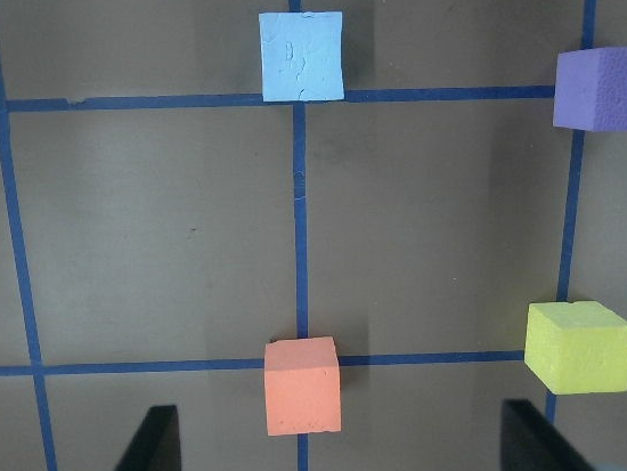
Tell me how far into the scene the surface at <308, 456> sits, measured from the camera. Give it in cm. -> 51.6cm
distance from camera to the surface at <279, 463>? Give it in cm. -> 51.7cm
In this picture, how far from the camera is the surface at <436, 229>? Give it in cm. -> 46.6cm
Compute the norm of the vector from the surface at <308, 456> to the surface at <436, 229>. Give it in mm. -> 250mm
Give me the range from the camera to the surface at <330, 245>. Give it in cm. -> 46.5cm
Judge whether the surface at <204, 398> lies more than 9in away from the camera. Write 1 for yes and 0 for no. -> 1
